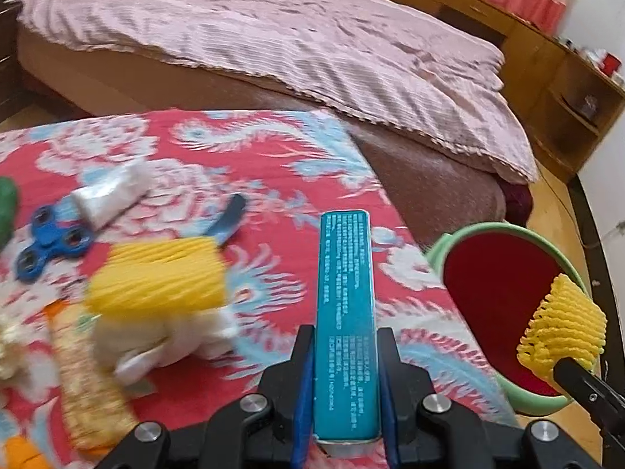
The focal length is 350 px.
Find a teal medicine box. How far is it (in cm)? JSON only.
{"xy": [344, 320], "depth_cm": 10.4}
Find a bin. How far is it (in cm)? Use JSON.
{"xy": [493, 291], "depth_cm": 48.7}
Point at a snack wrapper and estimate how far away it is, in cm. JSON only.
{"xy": [91, 394], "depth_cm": 14.3}
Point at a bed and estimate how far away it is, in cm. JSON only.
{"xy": [269, 33], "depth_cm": 73.6}
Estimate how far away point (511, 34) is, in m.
2.213
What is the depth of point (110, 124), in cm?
31.0
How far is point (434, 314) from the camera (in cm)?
28.2
